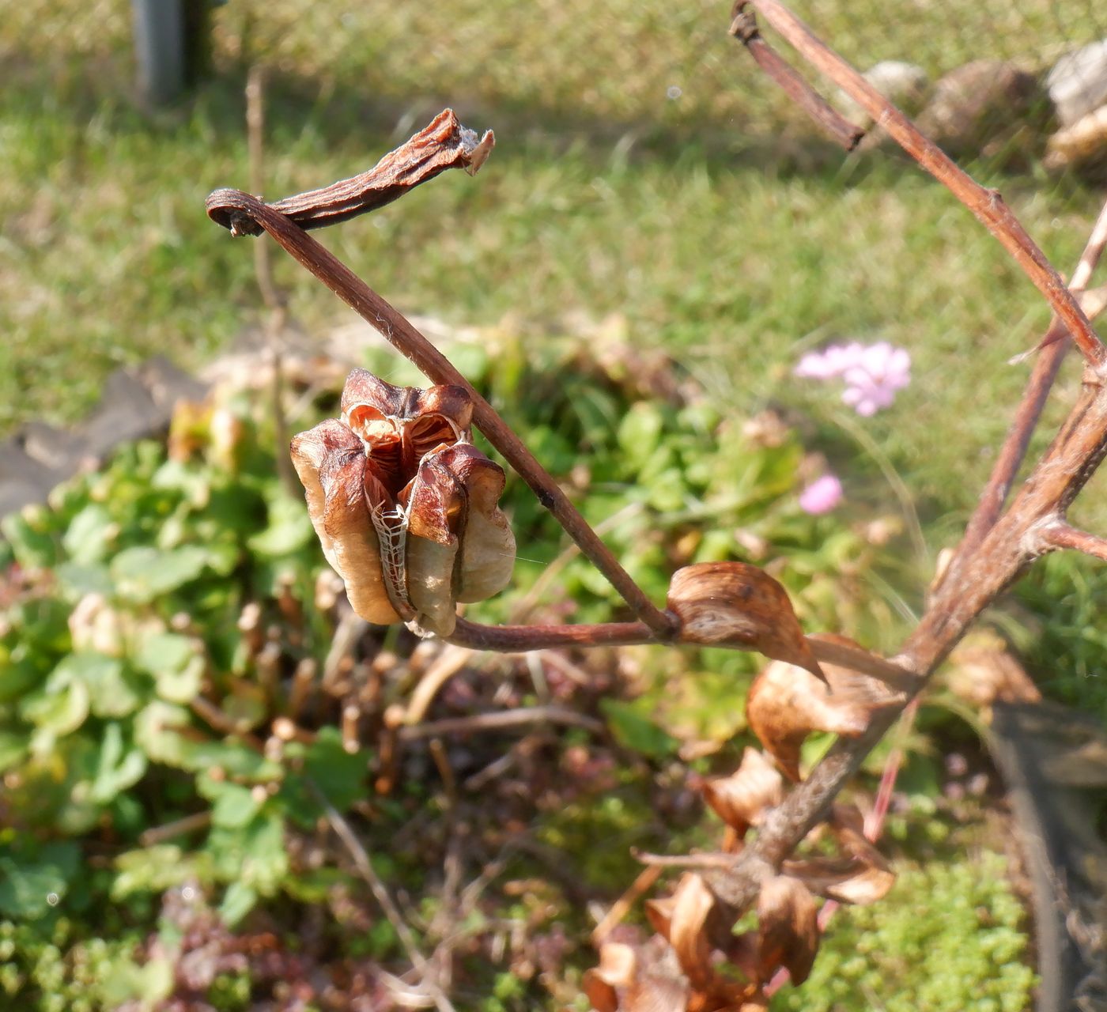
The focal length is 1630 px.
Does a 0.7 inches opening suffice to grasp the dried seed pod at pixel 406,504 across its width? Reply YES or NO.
NO
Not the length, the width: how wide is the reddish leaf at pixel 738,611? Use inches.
0.6
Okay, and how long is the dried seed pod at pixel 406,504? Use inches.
1.6
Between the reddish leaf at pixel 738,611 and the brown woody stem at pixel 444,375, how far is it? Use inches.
3.0
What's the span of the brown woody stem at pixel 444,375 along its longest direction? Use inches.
3.4
